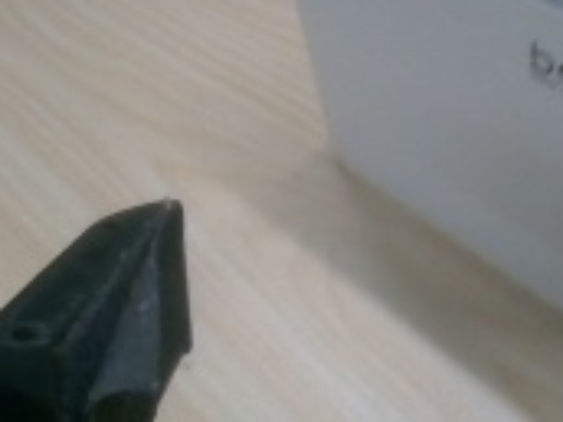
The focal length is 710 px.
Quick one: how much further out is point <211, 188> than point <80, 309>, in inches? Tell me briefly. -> Approximately 8.0 inches.
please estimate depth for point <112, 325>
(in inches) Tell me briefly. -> Roughly 3.1 inches from the viewpoint.
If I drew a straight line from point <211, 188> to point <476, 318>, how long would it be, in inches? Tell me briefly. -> About 4.4 inches, straight-line.
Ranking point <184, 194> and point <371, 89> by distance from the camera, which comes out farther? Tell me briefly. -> Point <184, 194> is further.
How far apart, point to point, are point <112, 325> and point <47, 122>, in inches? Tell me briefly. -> Close to 10.2 inches.
